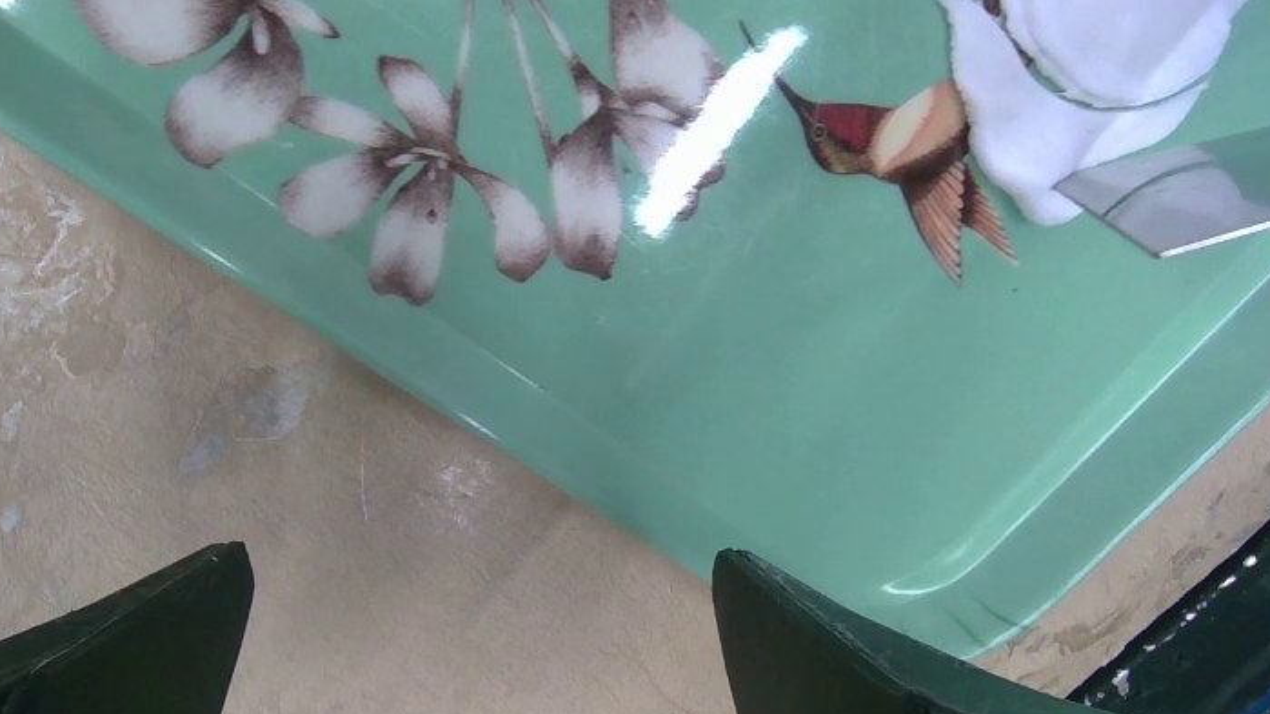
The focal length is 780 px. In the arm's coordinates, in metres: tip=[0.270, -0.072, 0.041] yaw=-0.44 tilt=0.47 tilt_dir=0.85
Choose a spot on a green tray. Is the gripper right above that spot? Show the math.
Green tray: pixel (811, 406)
Spot straight below the gripper: (463, 490)
Offset right in the picture ≈ 0.083 m
Offset up in the picture ≈ 0.017 m
Picture right, in the arm's axes = (cos(yaw), sin(yaw)) = (cos(-0.44), sin(-0.44)) = (0.905, -0.426)
Picture up, in the arm's axes = (-sin(yaw), cos(yaw)) = (0.426, 0.905)
Move = offset right × picture right + offset up × picture up = 0.083 × (0.905, -0.426) + 0.017 × (0.426, 0.905) = (0.082, -0.020) m
New position = tip + move = (0.270, -0.072) + (0.082, -0.020) = (0.352, -0.092) m
Length of the move = √(0.082² + (-0.020)²) = 0.084 m
Lined up (within 0.02 m)? 0.084 ≥ 0.02, so no
